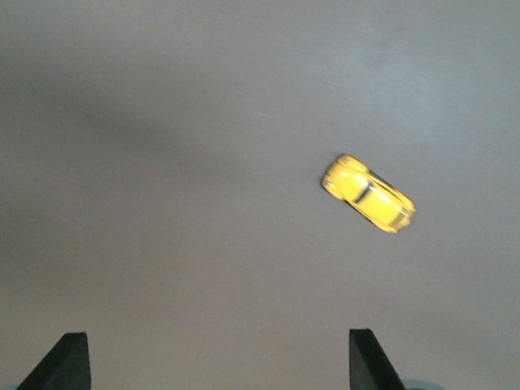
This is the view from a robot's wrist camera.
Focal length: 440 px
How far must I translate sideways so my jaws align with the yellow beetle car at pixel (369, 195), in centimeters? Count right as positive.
+14.3
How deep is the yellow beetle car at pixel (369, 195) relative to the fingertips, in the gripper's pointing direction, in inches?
12.4
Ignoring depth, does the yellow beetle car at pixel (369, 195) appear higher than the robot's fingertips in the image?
yes
